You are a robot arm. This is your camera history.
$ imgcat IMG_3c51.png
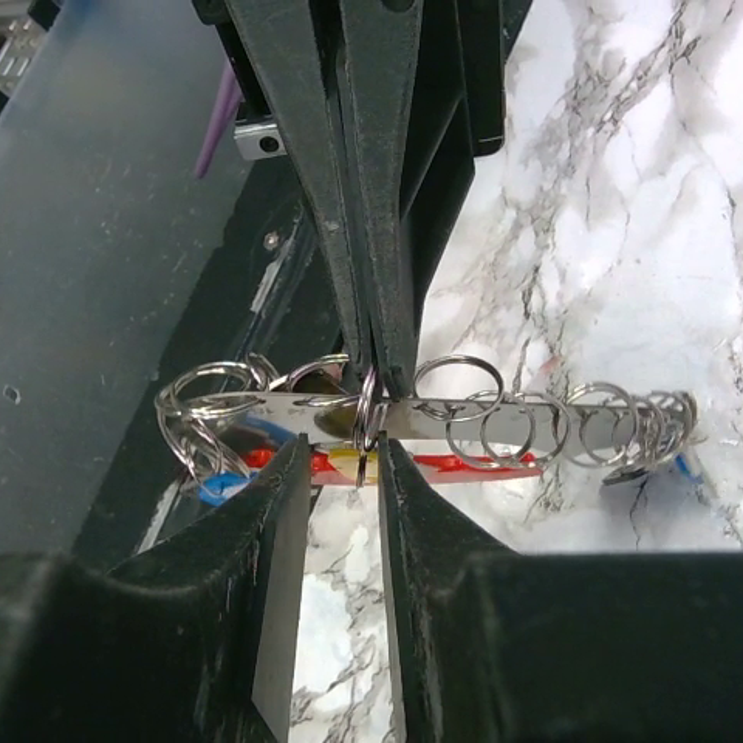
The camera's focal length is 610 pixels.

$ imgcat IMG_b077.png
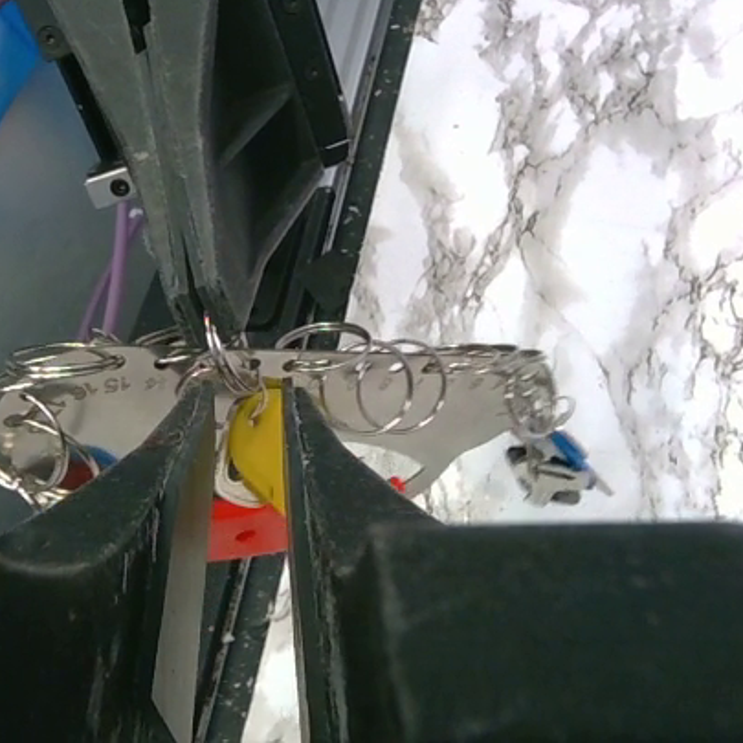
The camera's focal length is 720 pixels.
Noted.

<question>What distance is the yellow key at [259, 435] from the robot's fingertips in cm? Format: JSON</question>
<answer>{"estimate_cm": 1.1}</answer>
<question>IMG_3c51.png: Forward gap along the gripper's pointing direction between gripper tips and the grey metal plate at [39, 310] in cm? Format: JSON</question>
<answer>{"estimate_cm": 27.5}</answer>
